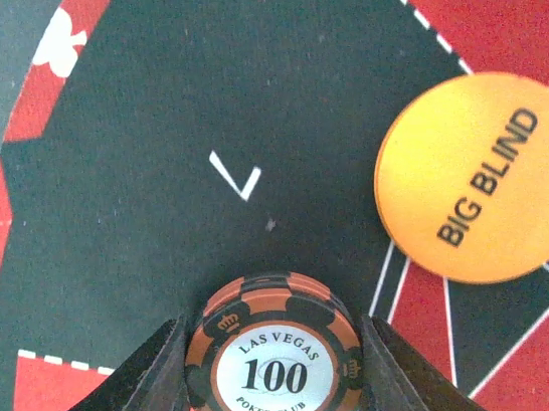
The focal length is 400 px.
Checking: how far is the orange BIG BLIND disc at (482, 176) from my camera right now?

8.9 cm

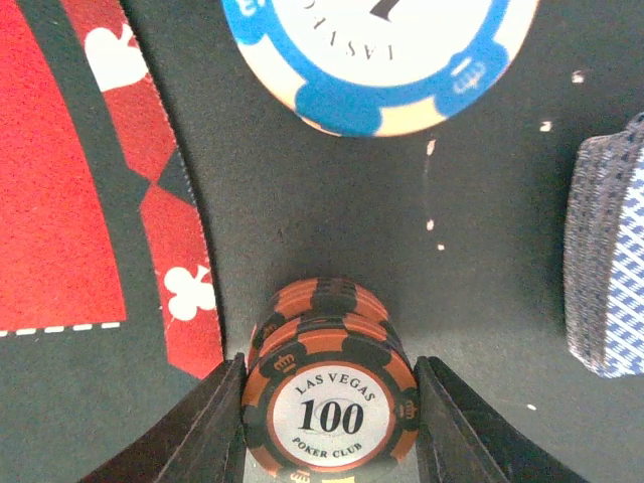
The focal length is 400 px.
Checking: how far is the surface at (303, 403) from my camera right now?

8.2 cm

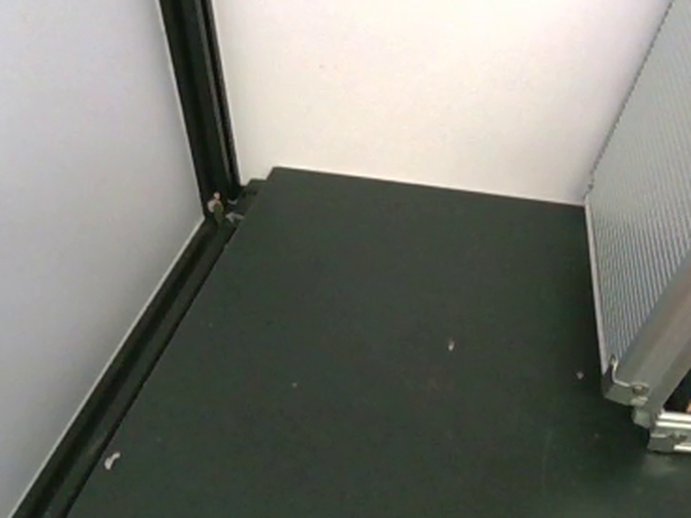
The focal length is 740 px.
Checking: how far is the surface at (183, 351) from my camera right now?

49.6 cm

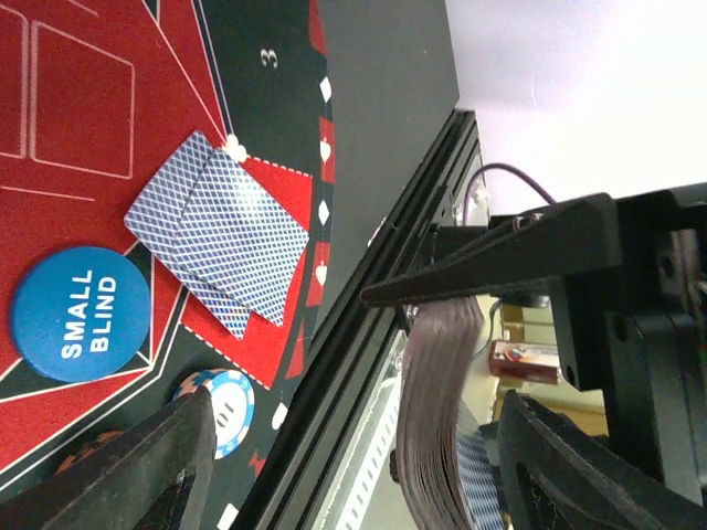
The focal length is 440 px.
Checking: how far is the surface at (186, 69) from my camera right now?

19.2 cm

